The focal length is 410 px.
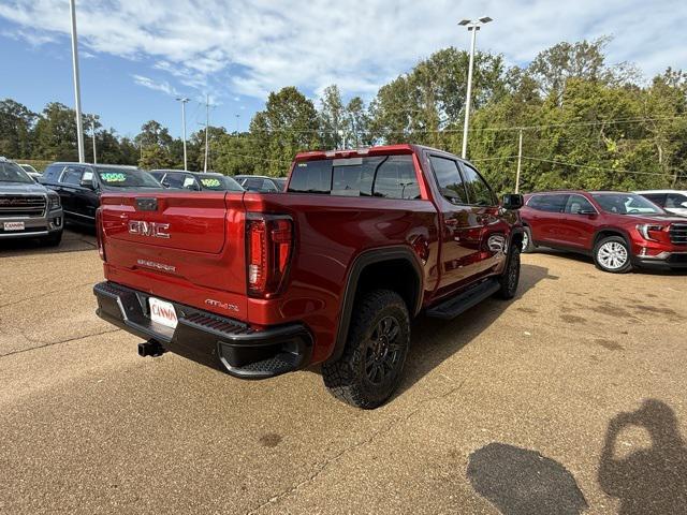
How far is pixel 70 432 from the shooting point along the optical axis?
249 centimetres

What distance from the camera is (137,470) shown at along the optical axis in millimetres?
2201

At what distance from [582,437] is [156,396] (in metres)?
2.88

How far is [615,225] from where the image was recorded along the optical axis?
818 cm

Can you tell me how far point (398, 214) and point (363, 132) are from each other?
56.2 metres

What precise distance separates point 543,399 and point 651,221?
6.56 m

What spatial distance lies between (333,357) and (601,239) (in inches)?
324

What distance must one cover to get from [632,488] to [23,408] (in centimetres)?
372

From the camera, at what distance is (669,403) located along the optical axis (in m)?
3.04

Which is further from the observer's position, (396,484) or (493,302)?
(493,302)

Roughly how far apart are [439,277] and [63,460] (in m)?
2.87

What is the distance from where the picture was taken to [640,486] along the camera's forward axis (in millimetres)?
2164

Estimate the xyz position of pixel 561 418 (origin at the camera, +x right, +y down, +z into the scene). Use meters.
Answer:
(1.50, 1.11, 2.80)

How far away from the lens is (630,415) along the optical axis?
2867mm

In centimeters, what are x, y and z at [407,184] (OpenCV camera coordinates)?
(57, -65, 362)

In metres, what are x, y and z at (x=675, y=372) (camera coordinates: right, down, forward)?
(2.92, 1.01, 3.59)

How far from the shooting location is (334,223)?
7.49 ft

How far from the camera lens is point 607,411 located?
2912mm

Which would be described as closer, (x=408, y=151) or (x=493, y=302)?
(x=408, y=151)

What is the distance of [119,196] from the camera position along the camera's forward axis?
2.83 m

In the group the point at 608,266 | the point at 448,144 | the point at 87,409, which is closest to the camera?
the point at 87,409

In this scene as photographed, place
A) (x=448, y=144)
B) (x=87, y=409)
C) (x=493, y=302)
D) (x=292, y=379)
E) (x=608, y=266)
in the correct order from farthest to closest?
(x=448, y=144), (x=608, y=266), (x=493, y=302), (x=292, y=379), (x=87, y=409)
